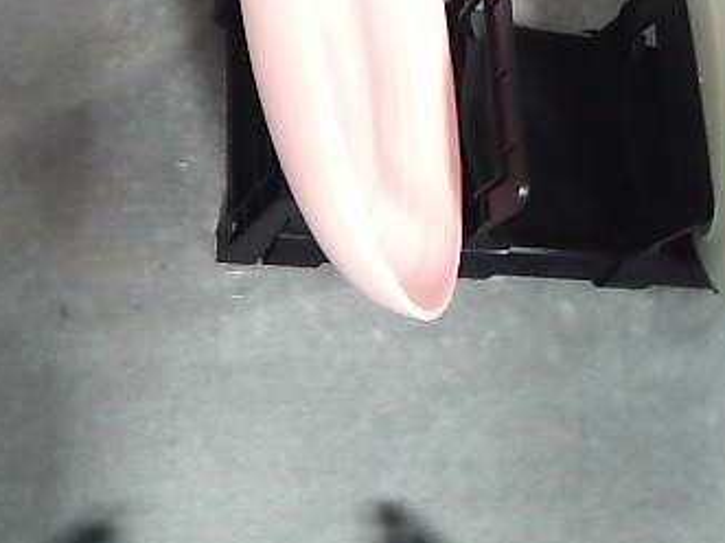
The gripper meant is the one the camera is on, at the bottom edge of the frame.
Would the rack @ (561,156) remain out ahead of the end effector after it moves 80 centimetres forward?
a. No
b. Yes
a
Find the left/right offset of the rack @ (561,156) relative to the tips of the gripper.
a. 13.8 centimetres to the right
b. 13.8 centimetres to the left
a
